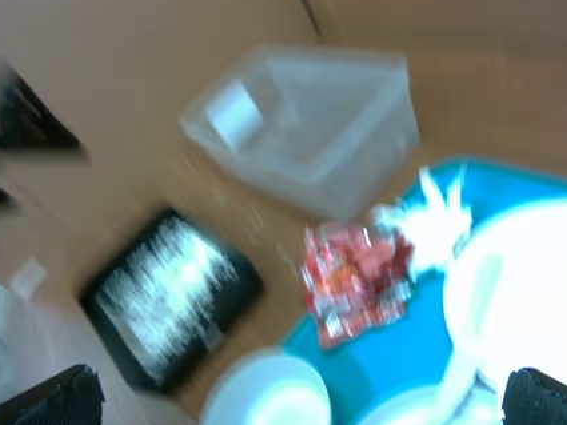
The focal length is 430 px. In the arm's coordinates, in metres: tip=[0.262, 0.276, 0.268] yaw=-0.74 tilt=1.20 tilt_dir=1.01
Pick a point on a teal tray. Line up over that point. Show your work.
Teal tray: pixel (392, 361)
Where the gripper would land: below the image
Gap right in the image ~ -0.039 m
Gap up in the image ~ 0.132 m
Image right, in the arm's axes = (cos(yaw), sin(yaw)) = (cos(-0.74), sin(-0.74)) = (0.738, -0.674)
Image up, in the arm's axes = (-sin(yaw), cos(yaw)) = (0.674, 0.738)
Move = gap right * image right + gap up * image up = -0.039 * (0.738, -0.674) + 0.132 * (0.674, 0.738) = (0.060, 0.124) m
Target = tip + move = (0.262, 0.276) + (0.060, 0.124) = (0.322, 0.400) m
Length of the move = sqrt(0.060**2 + 0.124**2) = 0.138 m
Lined up before moving (within 0.02 m)? 0.138 >= 0.02, so no
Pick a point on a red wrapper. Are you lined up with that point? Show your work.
Red wrapper: pixel (354, 264)
Where the gripper would land: below the image
Gap right in the image ~ -0.058 m
Gap up in the image ~ 0.223 m
Image right, in the arm's axes = (cos(yaw), sin(yaw)) = (cos(-0.74), sin(-0.74)) = (0.738, -0.674)
Image up, in the arm's axes = (-sin(yaw), cos(yaw)) = (0.674, 0.738)
Move = gap right * image right + gap up * image up = -0.058 * (0.738, -0.674) + 0.223 * (0.674, 0.738) = (0.107, 0.204) m
Target = tip + move = (0.262, 0.276) + (0.107, 0.204) = (0.369, 0.480) m
Length of the move = sqrt(0.107**2 + 0.204**2) = 0.230 m
Lined up (within 0.02 m)? 0.230 >= 0.02, so no
